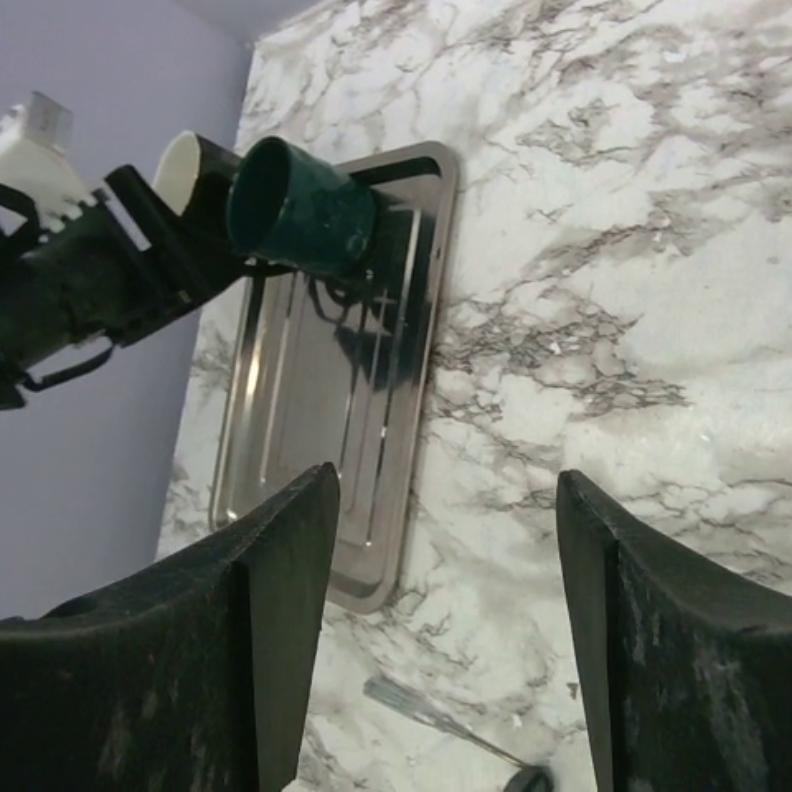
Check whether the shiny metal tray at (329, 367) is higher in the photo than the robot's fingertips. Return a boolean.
True.
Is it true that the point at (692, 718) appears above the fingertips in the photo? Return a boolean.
False.
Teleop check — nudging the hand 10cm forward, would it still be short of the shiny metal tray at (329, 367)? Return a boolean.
True
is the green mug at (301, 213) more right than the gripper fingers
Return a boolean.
False
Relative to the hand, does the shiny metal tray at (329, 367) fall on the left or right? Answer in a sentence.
The shiny metal tray at (329, 367) is positioned to the gripper's left.
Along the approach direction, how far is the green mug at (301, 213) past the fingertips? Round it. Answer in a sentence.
Projected onto the approach axis, the distance from the fingertips to the green mug at (301, 213) comes to 33cm.
